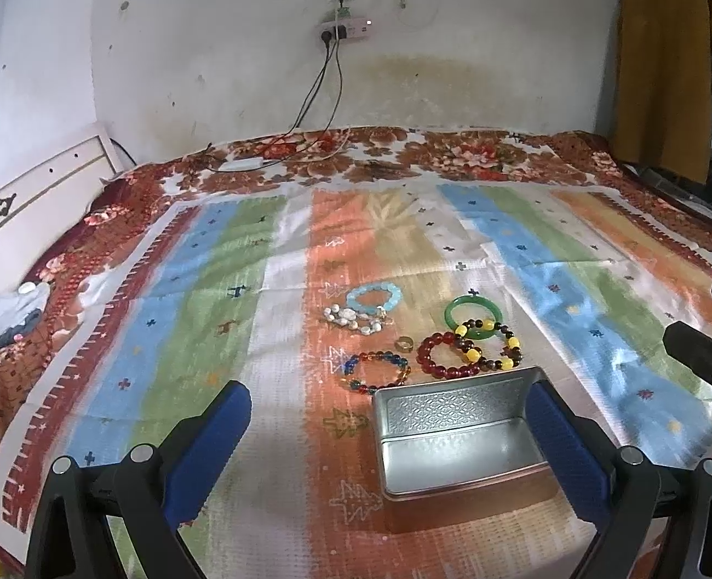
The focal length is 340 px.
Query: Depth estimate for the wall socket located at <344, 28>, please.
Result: 33.2 inches.
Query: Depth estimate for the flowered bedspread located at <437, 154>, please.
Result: 38.8 inches.
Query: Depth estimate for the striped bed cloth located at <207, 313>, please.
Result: 17.3 inches.
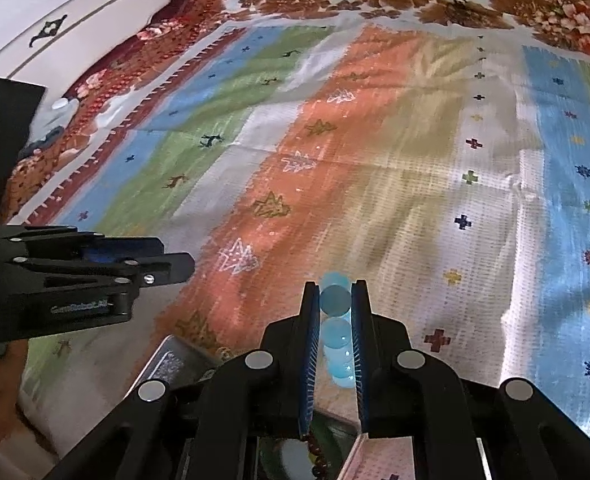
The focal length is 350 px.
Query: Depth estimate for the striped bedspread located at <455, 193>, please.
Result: 12.4 inches.
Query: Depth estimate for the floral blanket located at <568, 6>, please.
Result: 19.2 inches.
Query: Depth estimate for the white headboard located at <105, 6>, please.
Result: 31.7 inches.
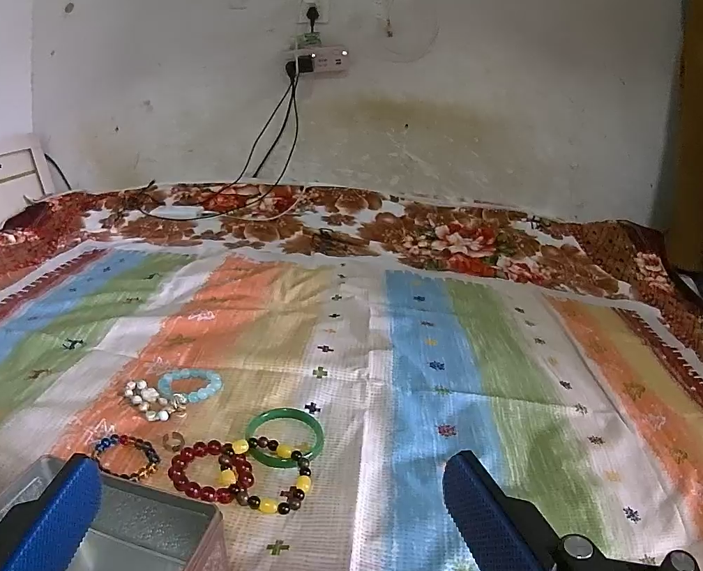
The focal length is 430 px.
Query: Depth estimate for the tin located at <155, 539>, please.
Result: 9.0 inches.
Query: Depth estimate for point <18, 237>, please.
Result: 34.6 inches.
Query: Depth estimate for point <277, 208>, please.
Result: 44.4 inches.
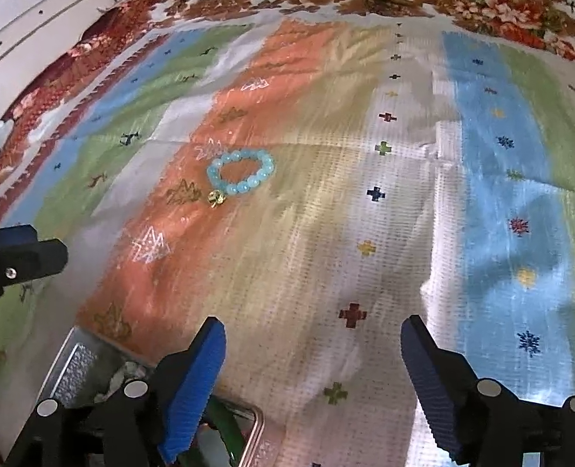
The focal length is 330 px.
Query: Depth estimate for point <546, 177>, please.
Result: 10.8 inches.
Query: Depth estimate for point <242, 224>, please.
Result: 11.6 inches.
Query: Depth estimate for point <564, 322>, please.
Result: 7.5 inches.
